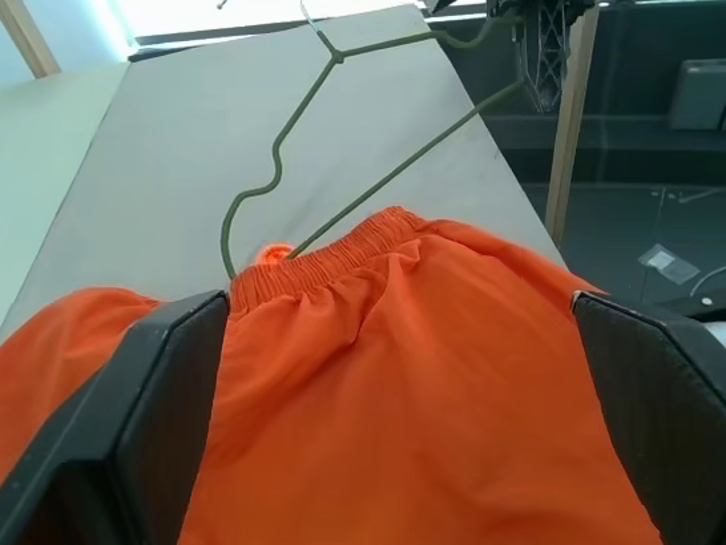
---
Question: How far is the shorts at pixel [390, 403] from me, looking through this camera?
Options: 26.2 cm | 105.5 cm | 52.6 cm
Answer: 26.2 cm

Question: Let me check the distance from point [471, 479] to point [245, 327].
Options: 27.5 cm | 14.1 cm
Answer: 14.1 cm

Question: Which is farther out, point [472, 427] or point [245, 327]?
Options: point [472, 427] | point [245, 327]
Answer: point [245, 327]

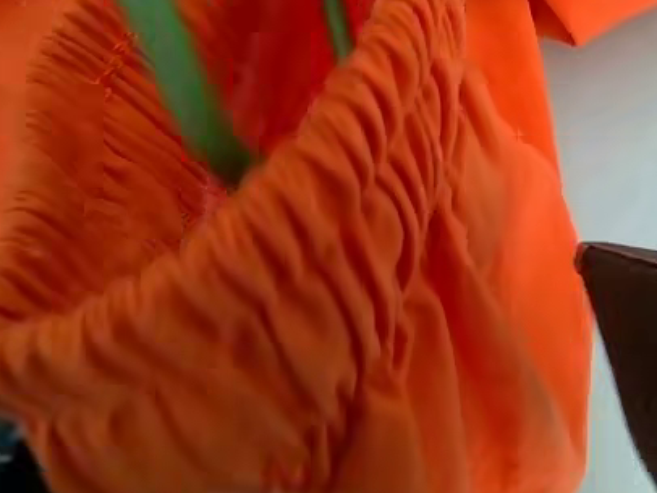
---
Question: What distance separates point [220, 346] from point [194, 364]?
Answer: 0.4 cm

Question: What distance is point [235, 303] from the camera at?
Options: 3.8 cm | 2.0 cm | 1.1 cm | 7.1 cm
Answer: 7.1 cm

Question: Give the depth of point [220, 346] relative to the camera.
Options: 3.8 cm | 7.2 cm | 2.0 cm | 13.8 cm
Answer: 7.2 cm

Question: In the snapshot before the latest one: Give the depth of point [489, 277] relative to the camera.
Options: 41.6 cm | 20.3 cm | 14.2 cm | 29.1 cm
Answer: 29.1 cm

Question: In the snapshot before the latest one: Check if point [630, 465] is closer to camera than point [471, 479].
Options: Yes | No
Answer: Yes

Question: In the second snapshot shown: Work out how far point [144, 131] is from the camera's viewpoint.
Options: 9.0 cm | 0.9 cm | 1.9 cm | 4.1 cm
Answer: 9.0 cm

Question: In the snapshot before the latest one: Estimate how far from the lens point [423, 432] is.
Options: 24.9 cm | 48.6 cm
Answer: 24.9 cm

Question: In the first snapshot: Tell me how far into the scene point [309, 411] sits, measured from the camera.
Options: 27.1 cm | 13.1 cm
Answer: 27.1 cm

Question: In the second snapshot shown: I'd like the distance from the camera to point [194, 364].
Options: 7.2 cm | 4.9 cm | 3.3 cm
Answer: 7.2 cm

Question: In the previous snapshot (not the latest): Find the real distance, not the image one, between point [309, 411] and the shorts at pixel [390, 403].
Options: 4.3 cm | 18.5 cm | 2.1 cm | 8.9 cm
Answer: 4.3 cm

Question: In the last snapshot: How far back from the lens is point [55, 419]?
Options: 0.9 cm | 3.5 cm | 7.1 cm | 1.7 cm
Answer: 7.1 cm

